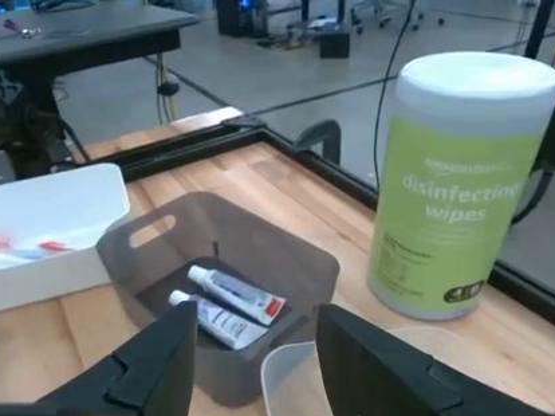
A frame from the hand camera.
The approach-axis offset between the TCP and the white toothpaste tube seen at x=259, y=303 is 281 millimeters.
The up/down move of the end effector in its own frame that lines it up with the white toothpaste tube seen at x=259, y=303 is 148 millimeters down.
